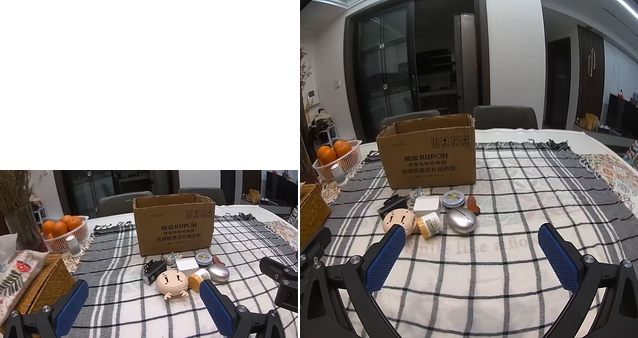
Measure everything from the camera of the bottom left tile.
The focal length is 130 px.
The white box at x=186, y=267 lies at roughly 32 cm from the camera.
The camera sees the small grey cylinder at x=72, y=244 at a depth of 44 cm.
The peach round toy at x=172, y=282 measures 7 cm across.
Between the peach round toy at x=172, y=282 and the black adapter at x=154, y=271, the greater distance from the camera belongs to the black adapter.
